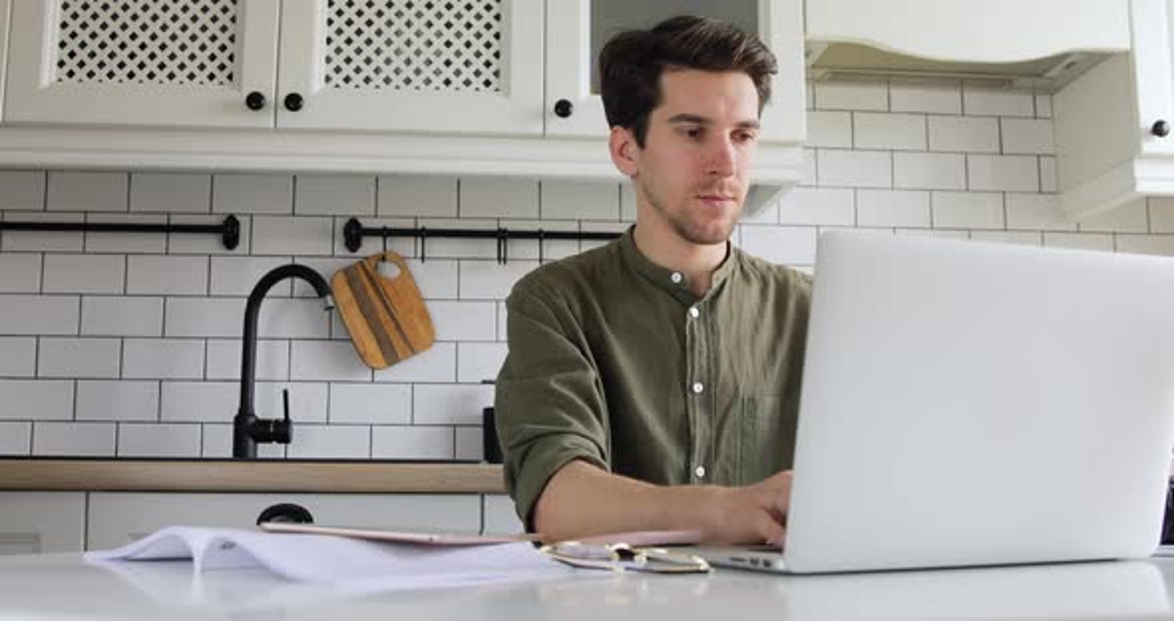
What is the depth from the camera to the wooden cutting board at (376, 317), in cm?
274.2
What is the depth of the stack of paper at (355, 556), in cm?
67.4
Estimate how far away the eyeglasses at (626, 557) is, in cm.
77.0
